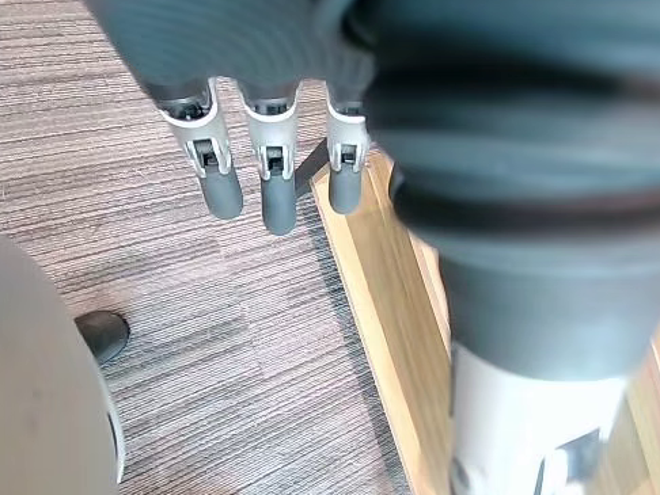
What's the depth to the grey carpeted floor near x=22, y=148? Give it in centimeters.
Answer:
48 centimeters
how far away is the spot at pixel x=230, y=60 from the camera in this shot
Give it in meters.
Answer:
0.08 meters
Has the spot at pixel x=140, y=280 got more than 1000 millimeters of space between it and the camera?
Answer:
no
